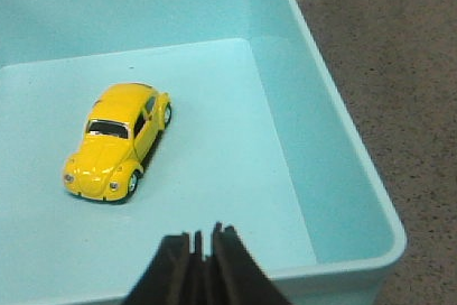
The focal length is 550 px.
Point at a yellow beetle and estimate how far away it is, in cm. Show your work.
Location: (127, 117)
Edges: (88, 198), (146, 84)
Size in the image = √((146 - 88)² + (198 - 84)²) = 128 px
Real size ≈ 9.0 cm
Depth = focal length × real size / size in the image = 550 × 9.0 / 128 = 38.7 cm
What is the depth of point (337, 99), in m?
0.259
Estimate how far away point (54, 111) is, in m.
0.429
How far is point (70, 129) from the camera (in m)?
0.412
